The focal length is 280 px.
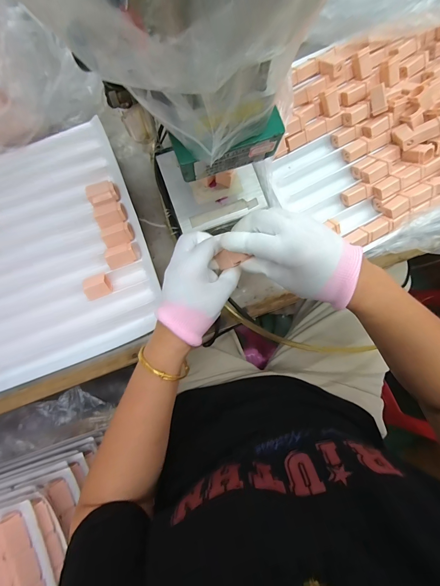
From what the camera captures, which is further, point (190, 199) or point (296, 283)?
point (190, 199)

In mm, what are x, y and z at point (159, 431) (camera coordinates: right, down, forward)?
(-67, 152, 306)

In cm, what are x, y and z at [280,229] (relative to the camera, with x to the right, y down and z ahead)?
(5.5, -5.8, 25.1)

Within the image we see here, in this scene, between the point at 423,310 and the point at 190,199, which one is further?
the point at 190,199

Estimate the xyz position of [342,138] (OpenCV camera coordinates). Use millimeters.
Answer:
(185, -232, 418)

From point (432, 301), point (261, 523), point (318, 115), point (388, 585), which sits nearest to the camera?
point (388, 585)

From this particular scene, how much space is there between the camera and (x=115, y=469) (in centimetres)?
28.5

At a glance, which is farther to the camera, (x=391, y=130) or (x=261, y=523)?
(x=391, y=130)

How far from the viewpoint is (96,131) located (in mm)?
390

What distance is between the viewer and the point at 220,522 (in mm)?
216

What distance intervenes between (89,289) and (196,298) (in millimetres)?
158

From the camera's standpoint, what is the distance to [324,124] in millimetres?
414

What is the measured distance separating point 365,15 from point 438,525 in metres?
0.583

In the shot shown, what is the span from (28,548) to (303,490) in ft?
1.078

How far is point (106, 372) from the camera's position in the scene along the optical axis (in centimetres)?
37.7

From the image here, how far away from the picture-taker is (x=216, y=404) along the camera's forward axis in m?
0.398

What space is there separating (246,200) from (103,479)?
0.365 meters

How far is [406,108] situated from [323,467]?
0.484 m

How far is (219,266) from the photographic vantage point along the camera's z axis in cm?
34.0

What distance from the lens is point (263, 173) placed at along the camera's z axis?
1.263 feet

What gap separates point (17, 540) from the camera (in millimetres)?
319

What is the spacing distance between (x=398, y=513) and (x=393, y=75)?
547 mm

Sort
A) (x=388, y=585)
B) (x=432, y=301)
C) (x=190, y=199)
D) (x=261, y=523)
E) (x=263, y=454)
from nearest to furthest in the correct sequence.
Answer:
(x=388, y=585) → (x=261, y=523) → (x=263, y=454) → (x=190, y=199) → (x=432, y=301)
